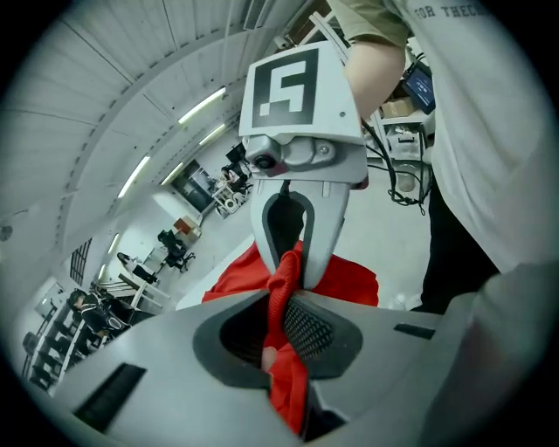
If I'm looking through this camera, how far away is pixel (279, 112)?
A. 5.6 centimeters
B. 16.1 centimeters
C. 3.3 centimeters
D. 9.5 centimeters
D
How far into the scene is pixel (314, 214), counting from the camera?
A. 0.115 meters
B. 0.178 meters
A
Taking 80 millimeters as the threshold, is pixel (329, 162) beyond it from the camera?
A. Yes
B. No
A
